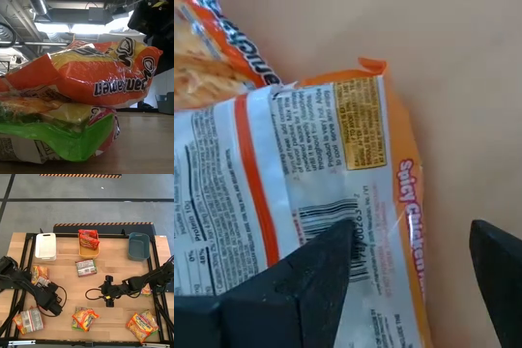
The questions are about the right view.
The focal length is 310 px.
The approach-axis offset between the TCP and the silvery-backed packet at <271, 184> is 0.008 m.
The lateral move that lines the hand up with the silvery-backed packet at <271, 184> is 0.049 m to the left.
